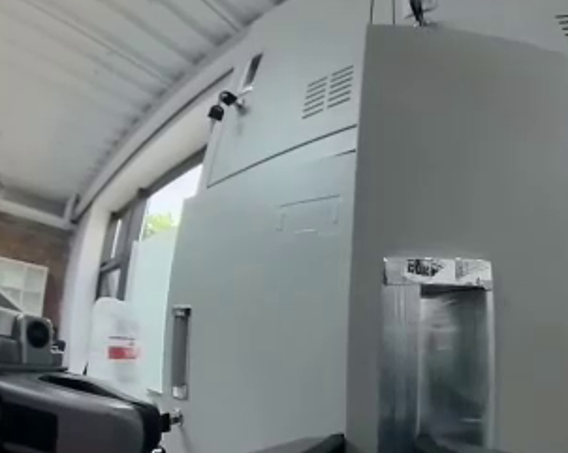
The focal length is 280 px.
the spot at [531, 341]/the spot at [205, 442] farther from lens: spot at [205, 442]
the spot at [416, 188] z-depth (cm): 21.1
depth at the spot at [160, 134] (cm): 226.0
